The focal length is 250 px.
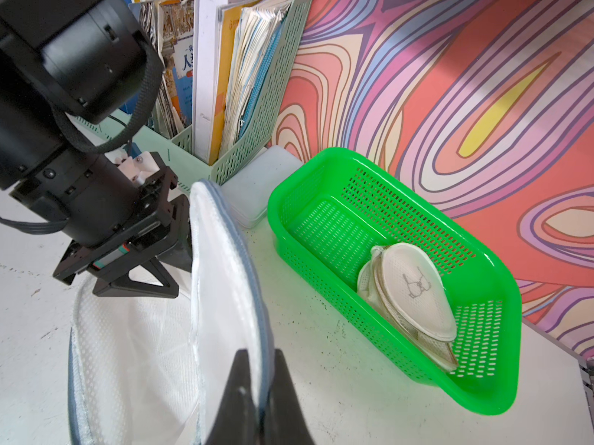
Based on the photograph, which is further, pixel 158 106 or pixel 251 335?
pixel 158 106

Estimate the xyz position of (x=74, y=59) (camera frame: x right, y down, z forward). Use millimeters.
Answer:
(-114, -78, 113)

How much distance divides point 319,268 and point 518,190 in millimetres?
375

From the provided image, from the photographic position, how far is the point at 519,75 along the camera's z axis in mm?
381

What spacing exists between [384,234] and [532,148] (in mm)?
244

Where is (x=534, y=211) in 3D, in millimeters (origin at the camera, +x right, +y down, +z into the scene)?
(391, -17, 474)

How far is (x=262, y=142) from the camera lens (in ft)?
1.80

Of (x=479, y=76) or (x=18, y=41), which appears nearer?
(x=18, y=41)

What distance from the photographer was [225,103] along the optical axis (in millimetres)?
363

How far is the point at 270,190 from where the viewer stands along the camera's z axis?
0.47 meters

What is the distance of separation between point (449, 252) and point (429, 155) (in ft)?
0.56

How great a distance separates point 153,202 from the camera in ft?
0.54

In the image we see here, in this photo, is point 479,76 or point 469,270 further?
point 469,270

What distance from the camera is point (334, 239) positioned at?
0.50 meters

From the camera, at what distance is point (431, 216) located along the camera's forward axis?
0.48 metres

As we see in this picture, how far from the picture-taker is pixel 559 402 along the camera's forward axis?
47.9 cm

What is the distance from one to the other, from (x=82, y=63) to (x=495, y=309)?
570 millimetres
